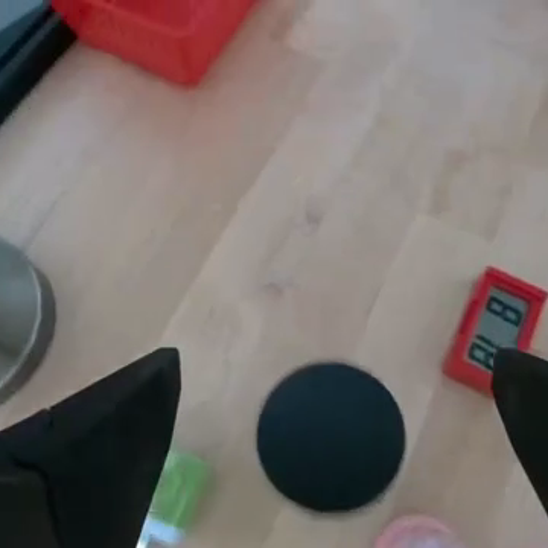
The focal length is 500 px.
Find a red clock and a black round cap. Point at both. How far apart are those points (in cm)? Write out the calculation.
Red clock: pixel (493, 329), depth ≈ 25.1 cm
Black round cap: pixel (332, 434), depth ≈ 15.1 cm
Difference in the image plane ≈ 9.4 cm
Depth difference = 25.1 - 15.1 = 10.0 cm
Total distance = √(difference in the image plane² + depth difference²) = √(9.4² + 10.0²) = 13.7 cm
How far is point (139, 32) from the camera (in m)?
0.280
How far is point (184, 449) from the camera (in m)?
0.237
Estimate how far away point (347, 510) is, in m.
0.143
